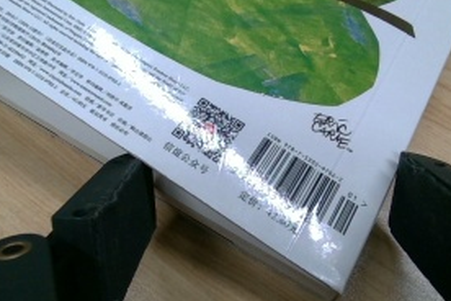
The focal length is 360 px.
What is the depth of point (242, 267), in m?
0.101
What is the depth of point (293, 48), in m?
0.102
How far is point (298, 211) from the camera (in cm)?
9.4
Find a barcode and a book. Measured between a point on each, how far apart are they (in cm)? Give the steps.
Barcode: pixel (308, 187), depth ≈ 9.7 cm
Book: pixel (249, 74), depth ≈ 9.7 cm
Offset across the image ≈ 3.5 cm
Depth offset = 9.7 − 9.7 = 0.0 cm
Straight-line distance = √(offset across the image² + depth offset²) = √(3.5² + 0.0²) = 3.5 cm
